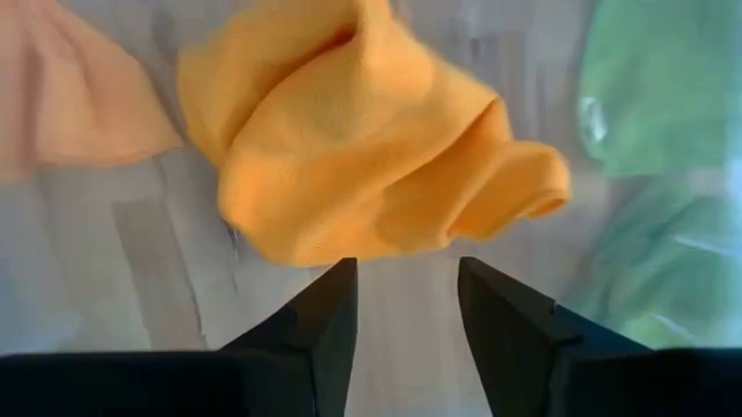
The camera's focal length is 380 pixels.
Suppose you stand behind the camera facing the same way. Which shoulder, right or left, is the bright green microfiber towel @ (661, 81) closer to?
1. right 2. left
1

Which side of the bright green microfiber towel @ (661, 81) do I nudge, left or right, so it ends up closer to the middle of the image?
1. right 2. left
1

